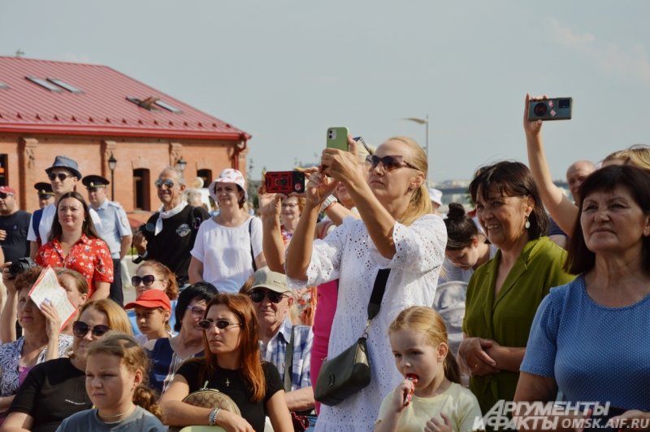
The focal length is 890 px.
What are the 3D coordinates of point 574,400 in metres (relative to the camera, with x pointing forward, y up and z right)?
(2.94, -0.61, 0.82)

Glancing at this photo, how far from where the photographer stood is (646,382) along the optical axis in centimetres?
281

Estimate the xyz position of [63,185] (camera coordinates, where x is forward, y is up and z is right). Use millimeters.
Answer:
(9195, 320, -2706)

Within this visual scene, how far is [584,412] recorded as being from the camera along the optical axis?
9.51ft

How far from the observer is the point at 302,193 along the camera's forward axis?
4.26m

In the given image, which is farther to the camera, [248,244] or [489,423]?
[248,244]

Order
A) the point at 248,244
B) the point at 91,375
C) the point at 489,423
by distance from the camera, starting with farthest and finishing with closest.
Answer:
the point at 248,244 → the point at 91,375 → the point at 489,423

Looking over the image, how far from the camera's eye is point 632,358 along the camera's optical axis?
2832 millimetres

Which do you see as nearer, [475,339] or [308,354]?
[475,339]

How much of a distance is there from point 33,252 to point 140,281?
2.30 meters

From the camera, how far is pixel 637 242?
296cm

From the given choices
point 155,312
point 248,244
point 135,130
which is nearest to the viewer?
point 155,312

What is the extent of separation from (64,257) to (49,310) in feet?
5.99

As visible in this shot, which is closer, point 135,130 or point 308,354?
point 308,354

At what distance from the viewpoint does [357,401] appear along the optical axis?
382cm

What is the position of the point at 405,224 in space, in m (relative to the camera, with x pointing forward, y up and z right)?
(3.96, -0.04, 0.36)

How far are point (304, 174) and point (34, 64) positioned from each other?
3634 cm

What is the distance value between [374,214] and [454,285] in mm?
2610

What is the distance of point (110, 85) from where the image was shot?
129 feet

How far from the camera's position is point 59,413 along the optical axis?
508cm

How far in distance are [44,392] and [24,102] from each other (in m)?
31.2

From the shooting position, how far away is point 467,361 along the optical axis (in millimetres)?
3762

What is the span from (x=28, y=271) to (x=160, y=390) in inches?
57.1
